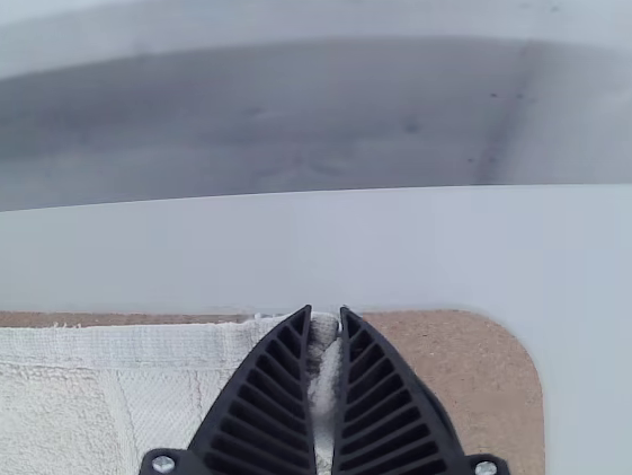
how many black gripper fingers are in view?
two

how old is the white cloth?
Can't tell the cloth's age from a photo.

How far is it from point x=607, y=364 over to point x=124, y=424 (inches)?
Approximately 8.3 inches.

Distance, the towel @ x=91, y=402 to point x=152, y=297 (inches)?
Approximately 2.2 inches.

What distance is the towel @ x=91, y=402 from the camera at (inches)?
Approximately 9.7 inches.

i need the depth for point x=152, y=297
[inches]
Approximately 10.5 inches.

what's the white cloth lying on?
a brown board-like surface

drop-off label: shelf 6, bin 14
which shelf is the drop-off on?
The drop-off is on shelf 6.

